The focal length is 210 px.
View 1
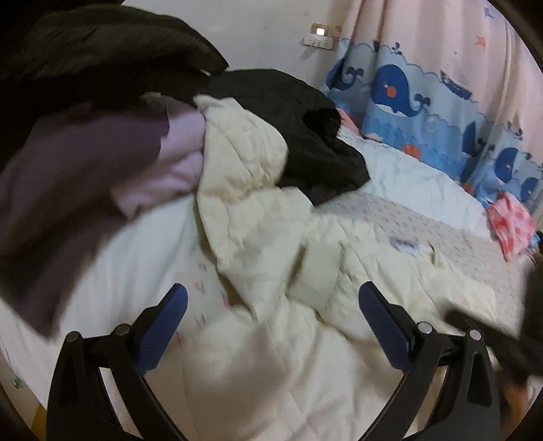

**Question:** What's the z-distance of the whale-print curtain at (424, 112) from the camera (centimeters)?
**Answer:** 64.9 cm

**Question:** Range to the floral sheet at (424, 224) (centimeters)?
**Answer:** 48.2 cm

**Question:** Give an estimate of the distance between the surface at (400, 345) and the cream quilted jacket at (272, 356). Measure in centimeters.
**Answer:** 16.3 cm

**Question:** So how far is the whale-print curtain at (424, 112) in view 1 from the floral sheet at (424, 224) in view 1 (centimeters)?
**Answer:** 59.1 cm

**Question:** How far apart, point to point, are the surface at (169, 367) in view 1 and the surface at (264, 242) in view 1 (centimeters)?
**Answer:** 18.1 cm

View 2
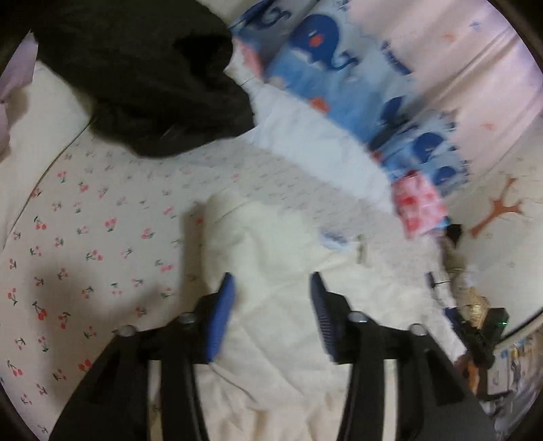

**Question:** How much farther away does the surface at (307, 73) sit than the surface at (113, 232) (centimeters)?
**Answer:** 50.3 cm

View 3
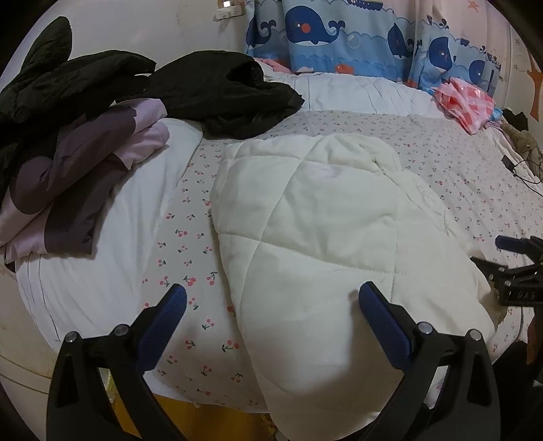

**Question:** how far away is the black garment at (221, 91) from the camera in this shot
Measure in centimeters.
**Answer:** 41.2 cm

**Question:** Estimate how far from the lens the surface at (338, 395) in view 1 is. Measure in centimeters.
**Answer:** 15.4 cm

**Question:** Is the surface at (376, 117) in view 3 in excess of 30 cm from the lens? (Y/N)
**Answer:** Y

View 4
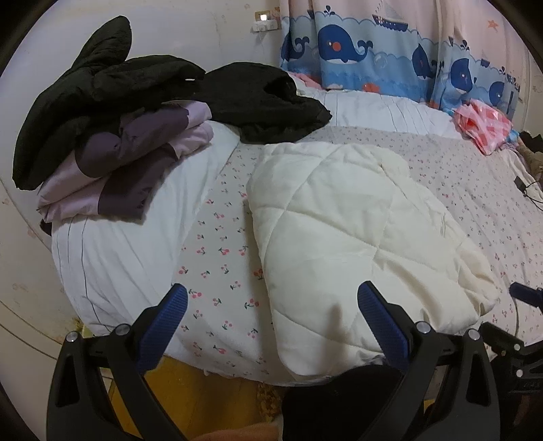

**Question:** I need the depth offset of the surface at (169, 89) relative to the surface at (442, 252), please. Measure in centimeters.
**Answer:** 12.6 cm

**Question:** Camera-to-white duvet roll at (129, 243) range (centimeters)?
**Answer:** 25.0 cm

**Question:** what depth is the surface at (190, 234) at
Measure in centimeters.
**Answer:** 33.0 cm

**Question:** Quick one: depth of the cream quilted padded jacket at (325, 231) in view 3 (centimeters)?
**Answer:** 13.5 cm

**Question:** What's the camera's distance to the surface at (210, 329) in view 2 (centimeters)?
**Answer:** 7.1 cm

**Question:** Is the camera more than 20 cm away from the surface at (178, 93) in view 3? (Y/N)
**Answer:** Y

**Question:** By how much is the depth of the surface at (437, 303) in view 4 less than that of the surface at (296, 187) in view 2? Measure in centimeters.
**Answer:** 31.8 cm

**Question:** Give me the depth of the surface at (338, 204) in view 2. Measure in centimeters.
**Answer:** 51.1 cm

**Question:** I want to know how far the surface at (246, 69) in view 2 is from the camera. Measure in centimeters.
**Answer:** 58.8 cm

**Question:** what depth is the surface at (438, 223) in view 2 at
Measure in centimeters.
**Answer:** 84.3 cm

